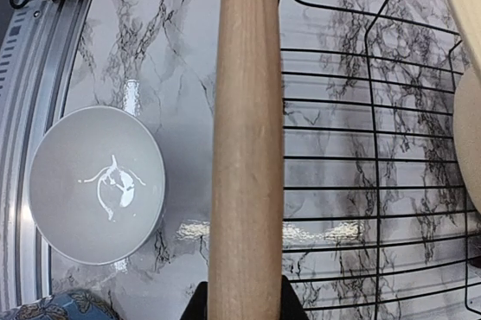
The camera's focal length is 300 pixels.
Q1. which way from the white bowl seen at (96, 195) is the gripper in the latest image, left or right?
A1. right

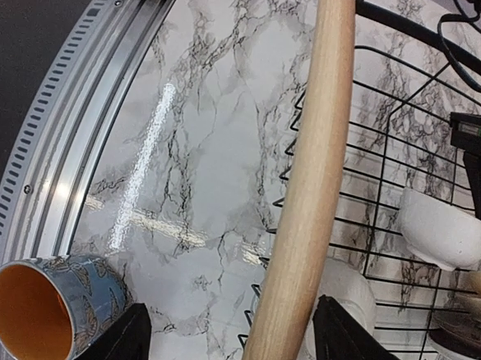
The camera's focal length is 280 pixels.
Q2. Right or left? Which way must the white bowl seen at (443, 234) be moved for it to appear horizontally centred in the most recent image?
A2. left

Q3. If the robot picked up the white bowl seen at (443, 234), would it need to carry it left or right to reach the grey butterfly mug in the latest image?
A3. left

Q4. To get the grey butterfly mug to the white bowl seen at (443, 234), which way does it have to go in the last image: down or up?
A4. up

